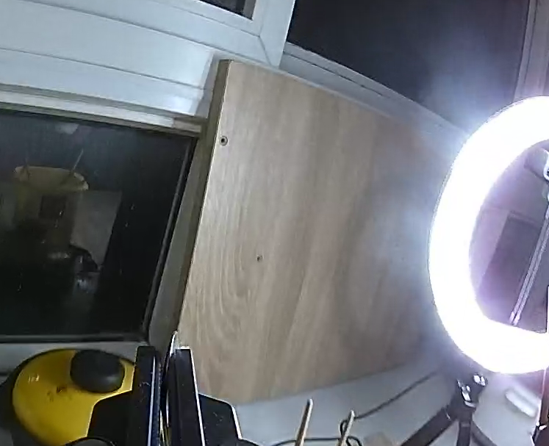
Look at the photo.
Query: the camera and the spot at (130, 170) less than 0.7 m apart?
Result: yes
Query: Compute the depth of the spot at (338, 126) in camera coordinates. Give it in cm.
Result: 55.6 cm
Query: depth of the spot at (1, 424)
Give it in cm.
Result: 30.1 cm
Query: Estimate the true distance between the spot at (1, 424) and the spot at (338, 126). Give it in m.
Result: 0.491 m
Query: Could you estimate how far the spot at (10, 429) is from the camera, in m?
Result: 0.301 m
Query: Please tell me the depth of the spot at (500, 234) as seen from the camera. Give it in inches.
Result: 44.1 in
